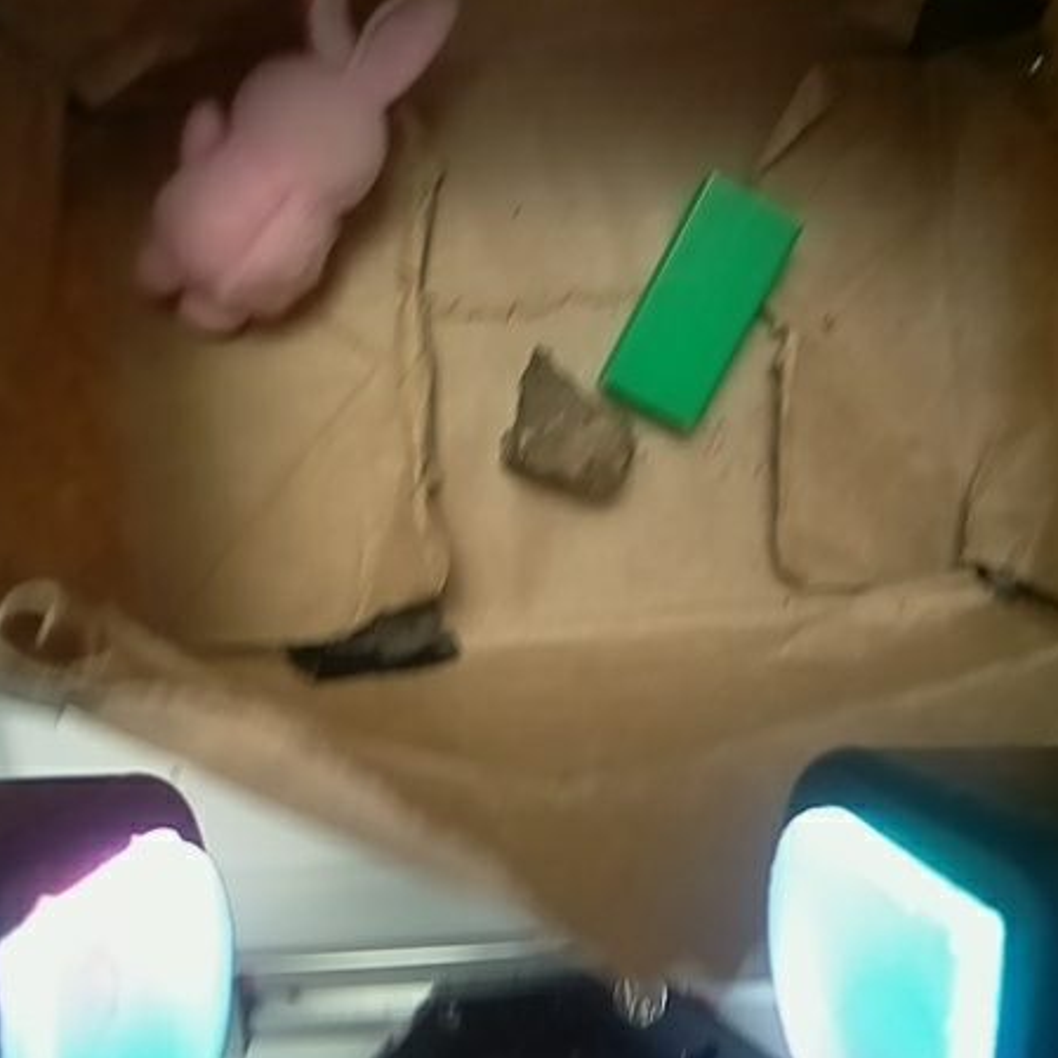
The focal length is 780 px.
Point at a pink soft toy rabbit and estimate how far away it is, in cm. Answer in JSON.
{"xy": [279, 163], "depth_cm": 18.2}
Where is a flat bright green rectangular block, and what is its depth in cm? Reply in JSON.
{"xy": [701, 298], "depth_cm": 20.6}
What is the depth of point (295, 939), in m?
0.226
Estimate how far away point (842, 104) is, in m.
0.207
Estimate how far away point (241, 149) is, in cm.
18.1
